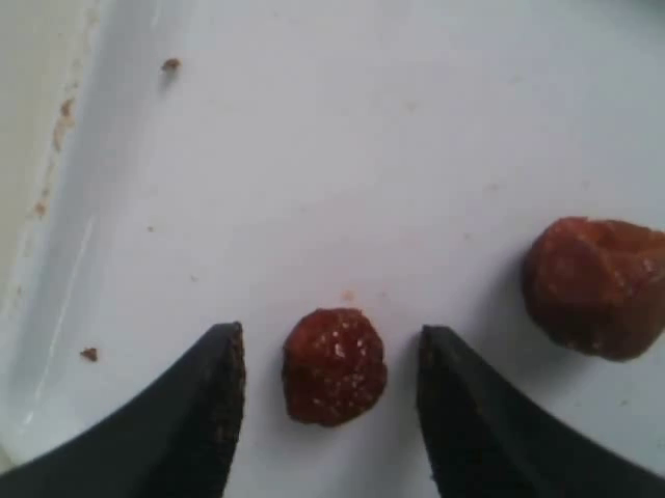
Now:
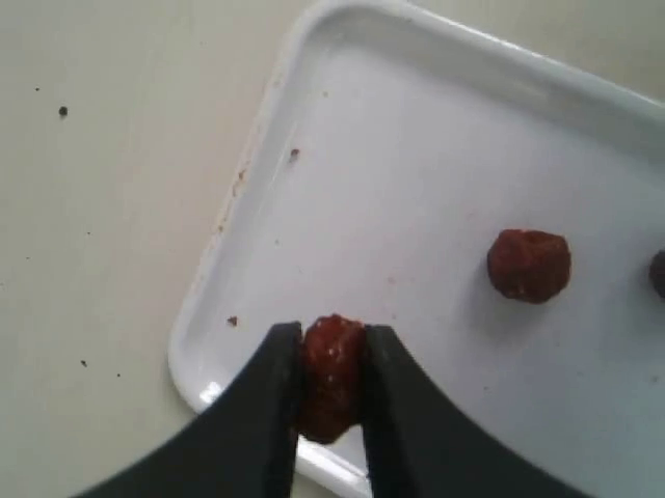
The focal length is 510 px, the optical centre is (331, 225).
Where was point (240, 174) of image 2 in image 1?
[64, 108]
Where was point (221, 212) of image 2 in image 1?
[39, 177]
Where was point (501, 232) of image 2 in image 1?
[554, 223]
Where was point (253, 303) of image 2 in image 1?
[117, 328]
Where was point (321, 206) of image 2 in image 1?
[223, 168]
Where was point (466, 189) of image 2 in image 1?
[485, 137]
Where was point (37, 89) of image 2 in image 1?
out of view
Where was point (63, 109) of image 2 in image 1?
out of view
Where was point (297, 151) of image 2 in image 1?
[175, 64]
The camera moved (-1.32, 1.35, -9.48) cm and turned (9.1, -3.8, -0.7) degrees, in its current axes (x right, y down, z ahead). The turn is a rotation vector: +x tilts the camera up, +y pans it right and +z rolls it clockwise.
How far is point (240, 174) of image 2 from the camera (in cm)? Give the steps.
Same point in image 1: (64, 108)
Lens distortion: small
Without the rotation = (64, 108) rotated by (-9.1, 3.8, 0.7) degrees = (112, 190)
Parallax in x = 112 - 240 = -128 px
Pixels from centre = 112 - 331 = -219 px
Depth = (focal length * move right - pixels from centre * move ahead) / parallax = (510 * (-1.32) - (-219) * (-9.48)) / (-128) = (-673.2 - 2076.12) / (-128) = -2749.32 / (-128) = 21.5 cm
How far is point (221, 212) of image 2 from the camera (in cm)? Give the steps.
Same point in image 1: (39, 177)
Lens distortion: small
Without the rotation = (39, 177) rotated by (-9.1, 3.8, 0.7) degrees = (83, 255)
Parallax in x = 83 - 221 = -138 px
Pixels from centre = 83 - 331 = -248 px
Depth = (focal length * move right - pixels from centre * move ahead) / parallax = (510 * (-1.32) - (-248) * (-9.48)) / (-138) = (-673.2 - 2351.04) / (-138) = -3024.24 / (-138) = 21.9 cm
